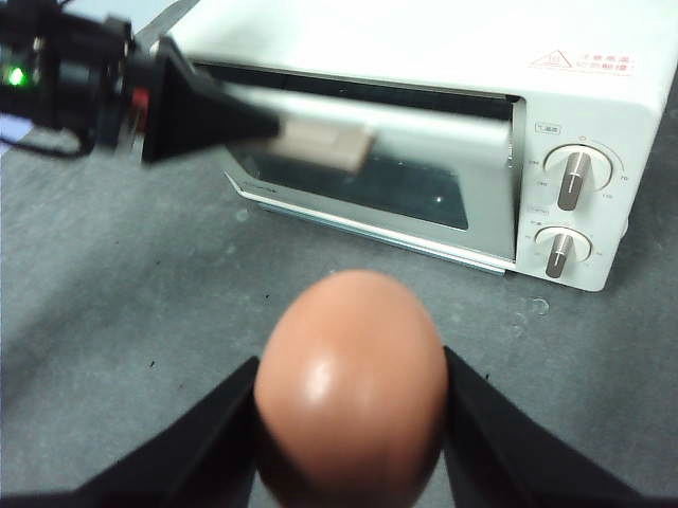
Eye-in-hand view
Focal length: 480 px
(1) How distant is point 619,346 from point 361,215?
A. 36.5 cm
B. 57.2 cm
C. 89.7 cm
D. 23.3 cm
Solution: D. 23.3 cm
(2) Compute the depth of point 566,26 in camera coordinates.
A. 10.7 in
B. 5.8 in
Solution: A. 10.7 in
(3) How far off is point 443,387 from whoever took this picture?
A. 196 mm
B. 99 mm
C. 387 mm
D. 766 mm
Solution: B. 99 mm
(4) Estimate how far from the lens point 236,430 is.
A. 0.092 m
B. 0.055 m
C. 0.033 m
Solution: A. 0.092 m
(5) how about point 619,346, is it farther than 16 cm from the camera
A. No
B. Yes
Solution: B. Yes
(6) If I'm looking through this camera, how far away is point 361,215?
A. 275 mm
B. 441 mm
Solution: B. 441 mm
